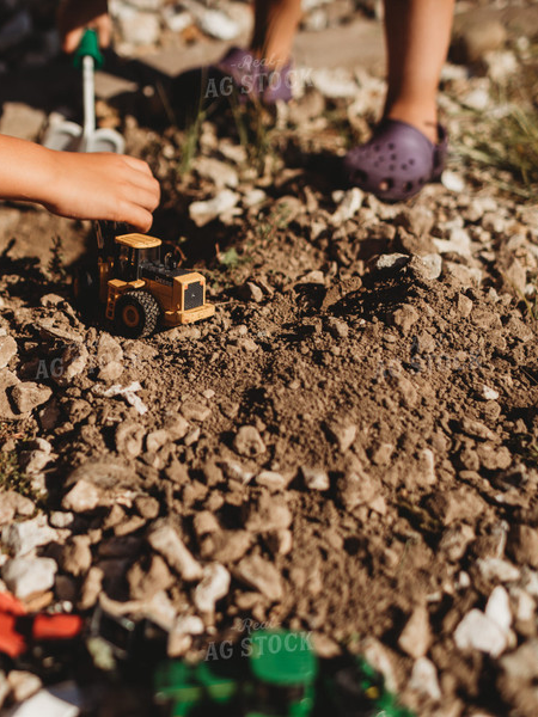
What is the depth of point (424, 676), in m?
0.770
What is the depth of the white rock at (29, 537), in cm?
84.4
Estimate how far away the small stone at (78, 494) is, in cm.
85.5
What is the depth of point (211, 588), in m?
0.806
